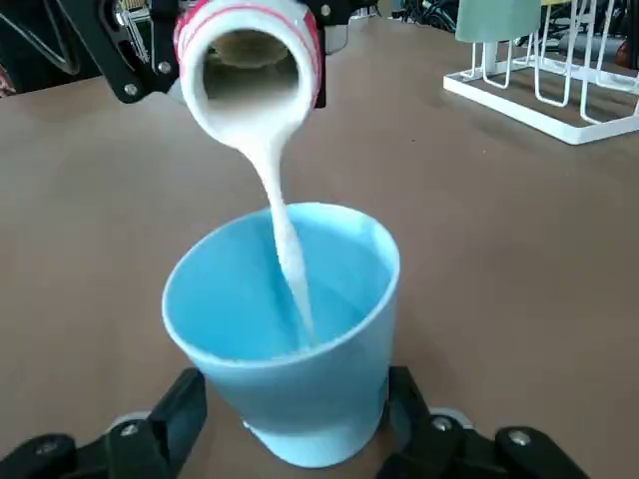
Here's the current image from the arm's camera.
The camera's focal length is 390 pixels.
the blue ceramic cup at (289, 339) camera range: 18 centimetres
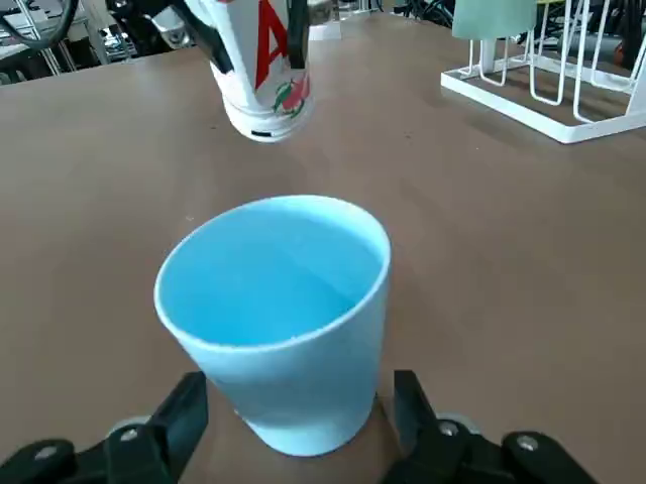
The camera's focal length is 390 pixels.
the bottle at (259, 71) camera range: 19 centimetres
